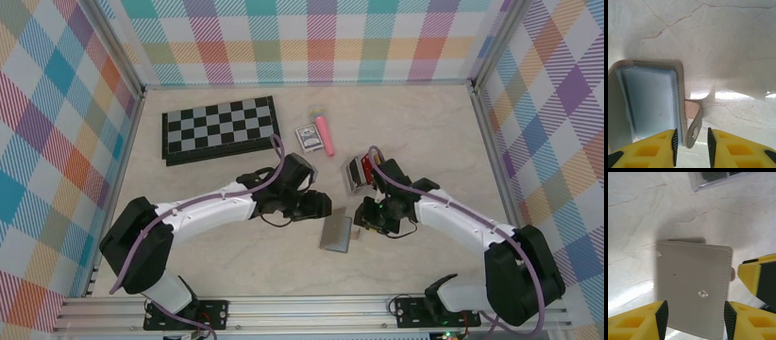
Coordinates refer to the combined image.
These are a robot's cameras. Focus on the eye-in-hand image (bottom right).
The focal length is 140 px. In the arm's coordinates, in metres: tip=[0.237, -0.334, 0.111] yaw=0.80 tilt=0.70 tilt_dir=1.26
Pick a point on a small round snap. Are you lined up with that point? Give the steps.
Small round snap: pixel (703, 293)
Spot straight below the gripper: (649, 276)
Error right in the picture ≈ 0.039 m
Error up in the picture ≈ -0.014 m
Picture right, in the arm's axes = (cos(yaw), sin(yaw)) = (cos(0.80), sin(0.80)) = (0.697, 0.717)
Picture up, in the arm's axes = (-sin(yaw), cos(yaw)) = (-0.717, 0.697)
Move = error right · picture right + error up · picture up = 0.039 · (0.697, 0.717) + (-0.014) · (-0.717, 0.697) = (0.037, 0.018) m
Goal = tip + move = (0.237, -0.334) + (0.037, 0.018) = (0.274, -0.316) m
Length of the move = √(0.037² + 0.018²) = 0.041 m
Lined up (within 0.02 m)? 0.041 ≥ 0.02, so no
